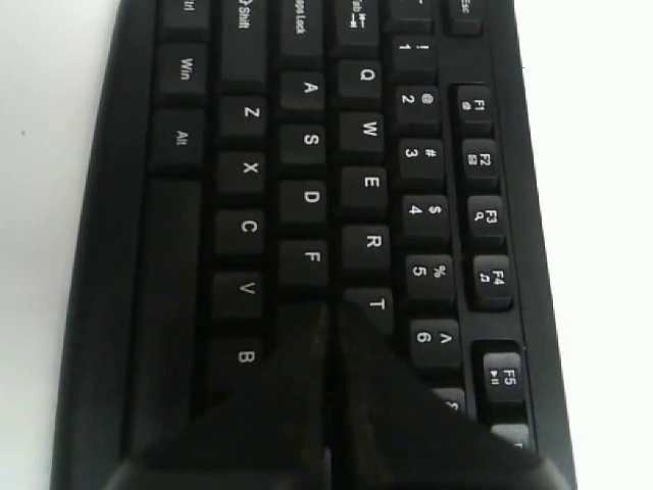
**Question:** am I lined up on the keyboard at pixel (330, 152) to within 20 mm
[A] No
[B] Yes
**Answer:** A

